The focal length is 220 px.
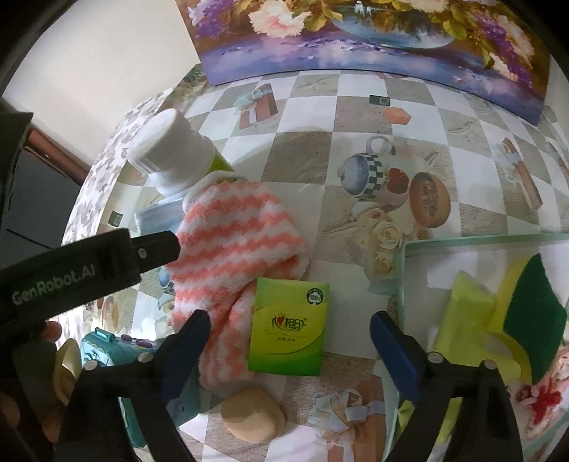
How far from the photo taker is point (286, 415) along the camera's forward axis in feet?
0.44

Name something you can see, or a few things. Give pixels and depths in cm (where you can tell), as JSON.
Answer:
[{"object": "worktop", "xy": [356, 167], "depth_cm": 17.5}, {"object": "tray", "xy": [404, 284]}, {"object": "green tissue pack", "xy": [289, 327], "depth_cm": 12.7}, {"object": "striped sock", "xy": [231, 242], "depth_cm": 14.8}]

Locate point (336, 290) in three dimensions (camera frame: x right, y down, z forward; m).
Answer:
(0.034, 0.029, 0.153)

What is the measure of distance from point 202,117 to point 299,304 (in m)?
0.30

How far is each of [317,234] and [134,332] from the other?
222 mm

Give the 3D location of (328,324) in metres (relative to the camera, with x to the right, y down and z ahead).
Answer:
(0.029, 0.053, 0.147)

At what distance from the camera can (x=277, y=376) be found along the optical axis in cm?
14.4

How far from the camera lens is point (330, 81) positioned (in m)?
0.22

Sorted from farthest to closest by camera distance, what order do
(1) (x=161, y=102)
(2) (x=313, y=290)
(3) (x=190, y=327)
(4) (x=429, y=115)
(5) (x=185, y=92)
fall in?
(1) (x=161, y=102) > (5) (x=185, y=92) > (4) (x=429, y=115) > (2) (x=313, y=290) > (3) (x=190, y=327)

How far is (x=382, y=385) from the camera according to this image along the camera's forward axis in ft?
0.41

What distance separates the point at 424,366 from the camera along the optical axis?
61 millimetres

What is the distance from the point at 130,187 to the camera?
0.24 meters

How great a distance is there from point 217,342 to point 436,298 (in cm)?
16.1

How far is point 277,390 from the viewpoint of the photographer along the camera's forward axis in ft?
0.46

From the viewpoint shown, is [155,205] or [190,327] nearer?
[190,327]

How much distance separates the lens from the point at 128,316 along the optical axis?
0.639ft

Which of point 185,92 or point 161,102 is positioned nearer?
point 185,92

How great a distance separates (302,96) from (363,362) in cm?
28.5
